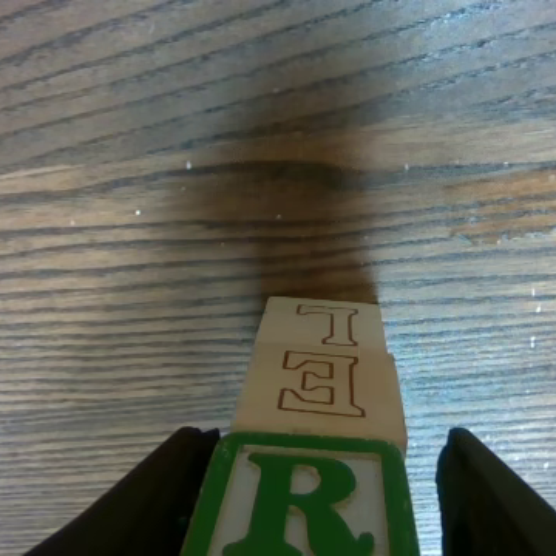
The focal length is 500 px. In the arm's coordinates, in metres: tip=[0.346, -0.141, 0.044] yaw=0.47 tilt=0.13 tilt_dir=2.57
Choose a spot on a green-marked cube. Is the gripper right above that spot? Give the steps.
Green-marked cube: at (305, 494)
Spot straight below the gripper: (320, 336)
Offset right in the image ≈ 0.001 m
Offset up in the image ≈ 0.012 m, ignoring height (the point only appears below the landing spot because of the viewpoint)
Image right, in the arm's axes = (cos(yaw), sin(yaw)) = (cos(0.47), sin(0.47)) = (0.892, 0.453)
Image up, in the arm's axes = (-sin(yaw), cos(yaw)) = (-0.453, 0.892)
Move = offset right · image right + offset up · image up = 0.001 · (0.892, 0.453) + 0.012 · (-0.453, 0.892) = (-0.005, 0.011) m
New position = tip + move = (0.346, -0.141) + (-0.005, 0.011) = (0.341, -0.130) m
Length of the move = √((-0.005)² + 0.011²) = 0.012 m
Lined up (within 0.02 m)? 0.012 < 0.02, so yes
